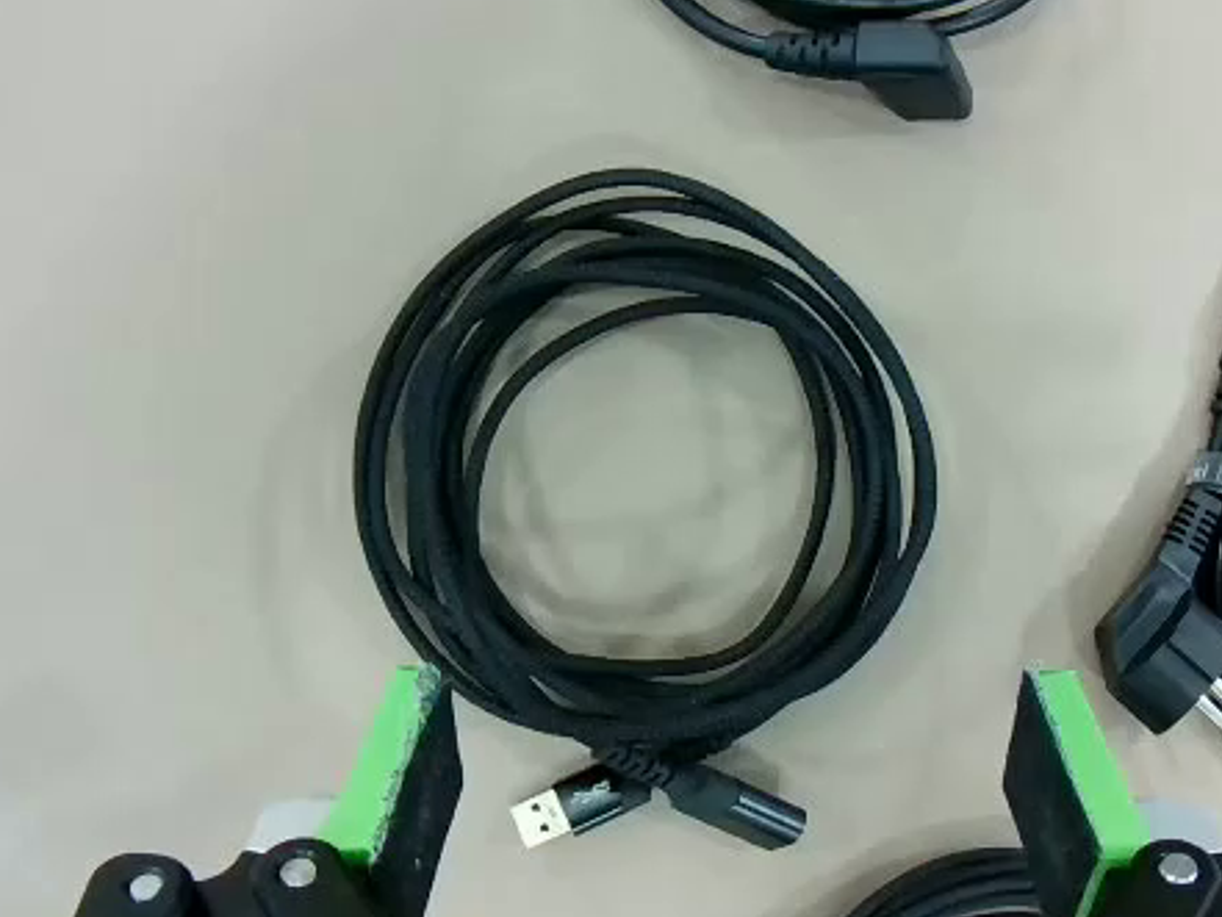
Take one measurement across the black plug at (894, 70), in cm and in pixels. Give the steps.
Physical size: about 4.9 cm
Opposite edges: (782, 70), (962, 70)
Size in the image = 962 - 782 = 180 px
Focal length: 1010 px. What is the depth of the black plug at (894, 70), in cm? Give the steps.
Depth = focal length * physical size / size in the image = 1010 * 4.9 / 180 = 27.5 cm
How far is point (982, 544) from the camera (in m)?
0.268
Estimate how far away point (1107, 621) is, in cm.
26.3
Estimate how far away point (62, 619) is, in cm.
22.3
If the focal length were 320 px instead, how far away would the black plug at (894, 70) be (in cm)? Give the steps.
Depth = focal length * physical size / size in the image = 320 * 4.9 / 180 = 8.7 cm
